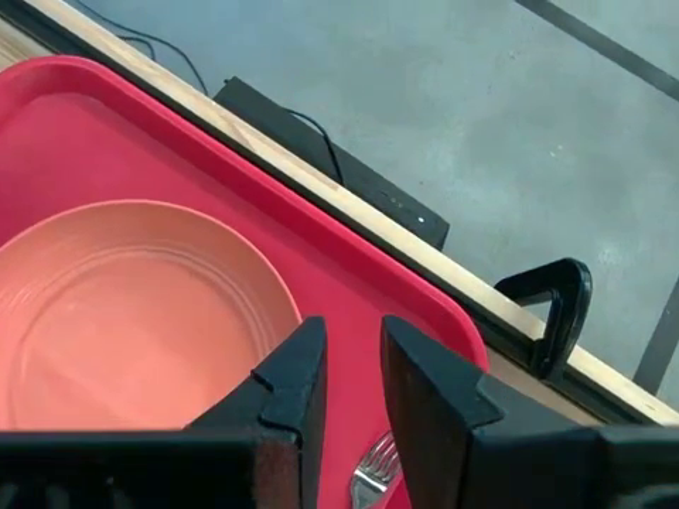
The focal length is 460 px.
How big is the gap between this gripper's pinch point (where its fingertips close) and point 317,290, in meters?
0.26

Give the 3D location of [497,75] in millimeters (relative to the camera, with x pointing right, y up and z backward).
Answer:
(502, 573, -1488)

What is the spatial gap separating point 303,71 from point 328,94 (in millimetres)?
107

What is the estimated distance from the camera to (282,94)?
1.35 metres

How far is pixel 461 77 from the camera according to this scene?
146.5 cm

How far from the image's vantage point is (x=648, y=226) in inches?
56.31

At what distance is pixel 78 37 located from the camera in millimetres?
377

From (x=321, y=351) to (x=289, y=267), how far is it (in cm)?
28.3

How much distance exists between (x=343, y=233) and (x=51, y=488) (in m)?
0.33

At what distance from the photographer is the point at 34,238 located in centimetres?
31.2

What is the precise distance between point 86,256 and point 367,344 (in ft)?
0.74

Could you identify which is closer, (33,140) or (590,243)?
(33,140)

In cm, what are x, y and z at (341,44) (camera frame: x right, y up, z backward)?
(0.5, 65.6, -142.7)

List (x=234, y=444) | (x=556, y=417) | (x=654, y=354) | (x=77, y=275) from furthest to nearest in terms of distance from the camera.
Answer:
(x=654, y=354) > (x=77, y=275) > (x=556, y=417) > (x=234, y=444)

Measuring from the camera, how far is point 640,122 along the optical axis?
152.9 cm

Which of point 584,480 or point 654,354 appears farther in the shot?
point 654,354

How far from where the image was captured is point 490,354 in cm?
37.0

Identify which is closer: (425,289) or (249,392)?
(249,392)

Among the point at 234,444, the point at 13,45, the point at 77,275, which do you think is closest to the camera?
the point at 234,444

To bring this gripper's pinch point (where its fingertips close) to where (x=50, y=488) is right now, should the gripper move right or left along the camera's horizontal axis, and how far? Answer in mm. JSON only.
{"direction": "left", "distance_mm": 27}

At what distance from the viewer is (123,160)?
36.6cm

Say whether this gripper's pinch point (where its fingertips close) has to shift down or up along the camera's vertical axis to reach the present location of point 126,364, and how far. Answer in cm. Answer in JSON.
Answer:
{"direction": "down", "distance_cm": 6.2}

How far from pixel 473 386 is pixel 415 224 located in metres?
0.74

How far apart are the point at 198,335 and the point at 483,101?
4.458 feet

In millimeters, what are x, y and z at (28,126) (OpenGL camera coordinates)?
(-256, 106, -361)

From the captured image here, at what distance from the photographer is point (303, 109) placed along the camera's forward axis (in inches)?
52.95

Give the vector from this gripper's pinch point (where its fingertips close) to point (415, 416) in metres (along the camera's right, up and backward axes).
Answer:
(0.009, -0.010, 0.028)
